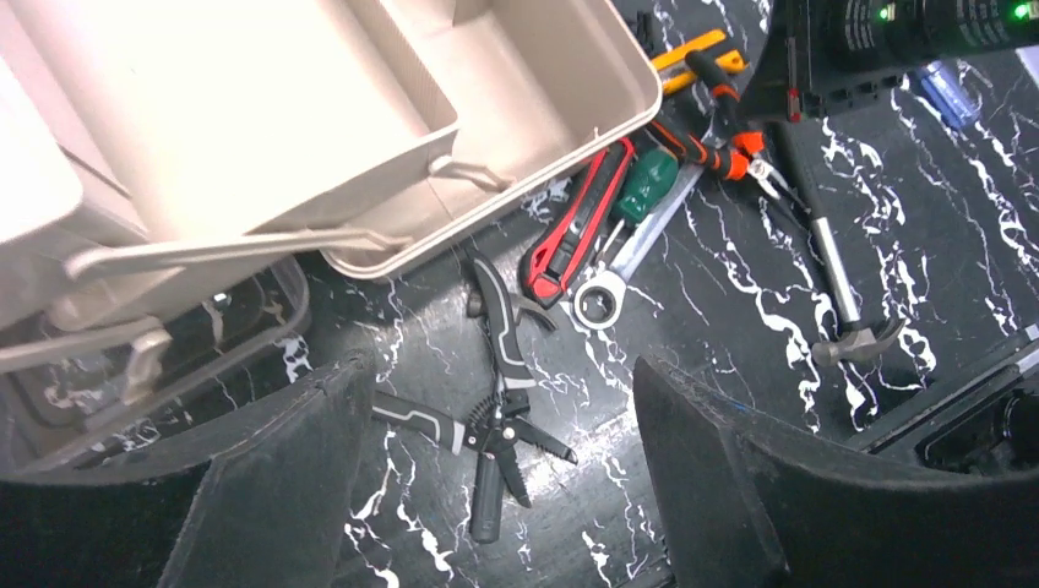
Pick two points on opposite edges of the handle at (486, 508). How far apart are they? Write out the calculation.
Physical size ≈ 5.4 cm
Endpoints: (483, 543), (491, 459)
Apparent size = √((491 − 483)² + (543 − 459)²) = 84 px
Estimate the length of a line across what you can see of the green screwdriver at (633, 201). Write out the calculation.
Physical size ≈ 8.2 cm
Endpoints: (604, 243), (669, 152)
Apparent size = √((669 − 604)² + (243 − 152)²) = 112 px
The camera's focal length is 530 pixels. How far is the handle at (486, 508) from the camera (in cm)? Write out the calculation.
Depth = focal length × physical size / apparent size = 530 × 5.4 / 84 = 34.1 cm
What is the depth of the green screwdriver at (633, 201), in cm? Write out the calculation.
Depth = focal length × physical size / apparent size = 530 × 8.2 / 112 = 38.8 cm
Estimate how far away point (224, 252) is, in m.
0.186
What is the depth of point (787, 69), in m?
0.342
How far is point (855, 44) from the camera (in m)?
0.284
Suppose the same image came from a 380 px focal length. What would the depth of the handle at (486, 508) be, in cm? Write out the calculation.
Depth = focal length × physical size / apparent size = 380 × 5.4 / 84 = 24.4 cm
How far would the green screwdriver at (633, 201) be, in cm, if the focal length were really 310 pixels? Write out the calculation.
Depth = focal length × physical size / apparent size = 310 × 8.2 / 112 = 22.7 cm
